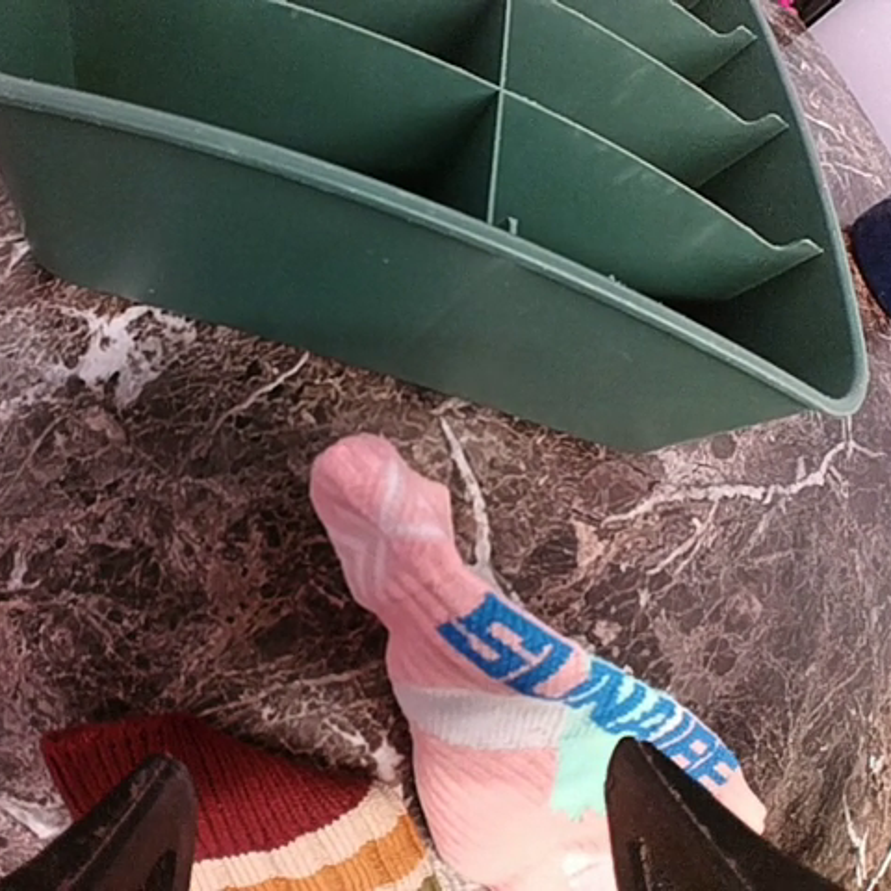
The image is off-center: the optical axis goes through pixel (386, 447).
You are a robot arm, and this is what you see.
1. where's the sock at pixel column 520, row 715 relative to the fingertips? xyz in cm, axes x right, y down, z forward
[2.2, -0.4, 1.7]
